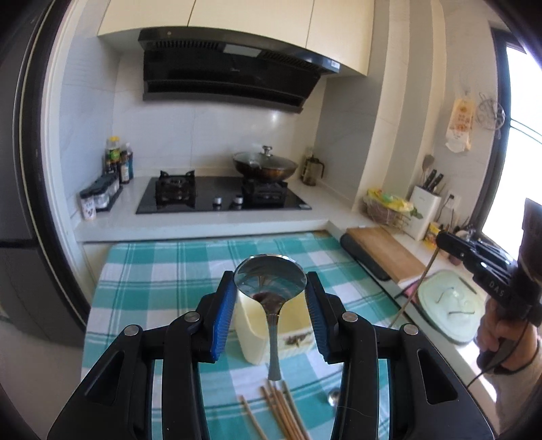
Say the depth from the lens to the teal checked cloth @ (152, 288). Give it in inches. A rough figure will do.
19
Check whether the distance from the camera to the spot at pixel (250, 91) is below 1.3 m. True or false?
true
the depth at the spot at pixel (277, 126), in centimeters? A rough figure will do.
118
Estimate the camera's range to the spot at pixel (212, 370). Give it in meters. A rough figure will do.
0.33
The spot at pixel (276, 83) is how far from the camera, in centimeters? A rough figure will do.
90
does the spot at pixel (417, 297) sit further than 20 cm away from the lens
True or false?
true
